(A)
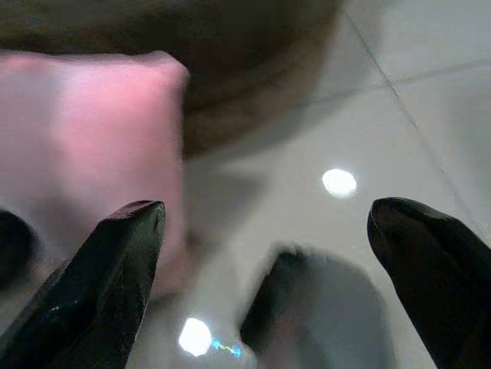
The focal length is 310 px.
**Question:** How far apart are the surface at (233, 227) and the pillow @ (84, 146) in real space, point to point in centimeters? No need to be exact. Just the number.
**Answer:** 33

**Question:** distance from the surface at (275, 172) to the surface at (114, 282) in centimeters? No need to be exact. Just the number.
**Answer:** 53

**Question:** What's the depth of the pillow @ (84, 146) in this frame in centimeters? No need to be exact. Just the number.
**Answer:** 25

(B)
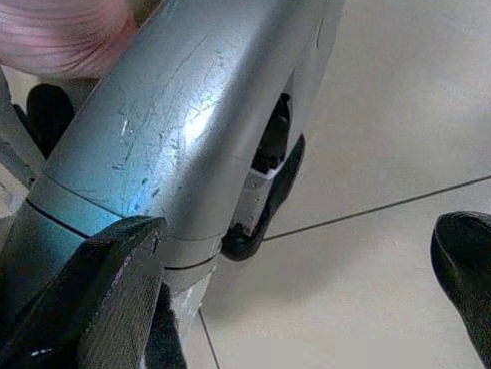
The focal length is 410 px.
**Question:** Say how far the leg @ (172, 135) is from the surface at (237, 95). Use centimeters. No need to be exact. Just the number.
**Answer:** 3

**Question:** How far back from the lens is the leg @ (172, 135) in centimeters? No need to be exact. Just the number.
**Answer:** 14

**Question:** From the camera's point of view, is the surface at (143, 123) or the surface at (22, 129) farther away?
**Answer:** surface at (22, 129)

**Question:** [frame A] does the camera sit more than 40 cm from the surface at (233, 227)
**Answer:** Yes.

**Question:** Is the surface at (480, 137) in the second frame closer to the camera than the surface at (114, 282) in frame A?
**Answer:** No.

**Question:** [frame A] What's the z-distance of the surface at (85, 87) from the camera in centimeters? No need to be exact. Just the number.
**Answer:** 24

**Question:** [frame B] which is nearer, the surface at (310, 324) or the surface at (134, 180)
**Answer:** surface at (134, 180)

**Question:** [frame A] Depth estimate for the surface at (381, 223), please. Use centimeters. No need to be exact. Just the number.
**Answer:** 10

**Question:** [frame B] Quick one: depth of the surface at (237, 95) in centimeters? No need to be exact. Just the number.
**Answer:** 16

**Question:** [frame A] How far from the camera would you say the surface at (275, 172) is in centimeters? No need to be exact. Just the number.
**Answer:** 58

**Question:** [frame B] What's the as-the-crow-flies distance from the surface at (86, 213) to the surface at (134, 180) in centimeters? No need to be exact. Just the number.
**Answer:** 2

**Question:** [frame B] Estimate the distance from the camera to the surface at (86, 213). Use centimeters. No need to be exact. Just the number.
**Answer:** 14

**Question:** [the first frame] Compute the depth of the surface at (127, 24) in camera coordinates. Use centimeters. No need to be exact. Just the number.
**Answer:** 28

